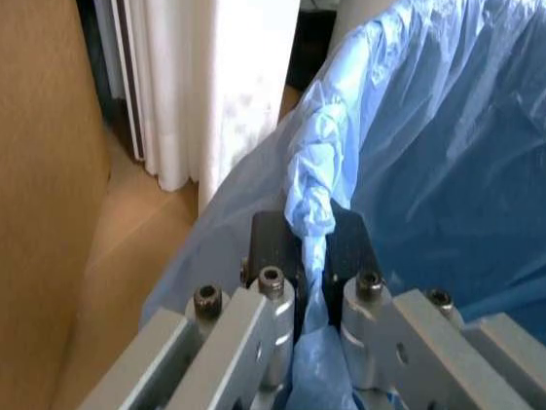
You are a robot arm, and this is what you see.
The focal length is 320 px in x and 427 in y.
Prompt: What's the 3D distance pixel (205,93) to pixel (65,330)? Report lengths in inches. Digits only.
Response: 10.9

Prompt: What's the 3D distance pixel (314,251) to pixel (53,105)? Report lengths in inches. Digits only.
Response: 13.4

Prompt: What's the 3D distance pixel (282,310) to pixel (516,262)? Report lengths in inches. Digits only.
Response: 8.3

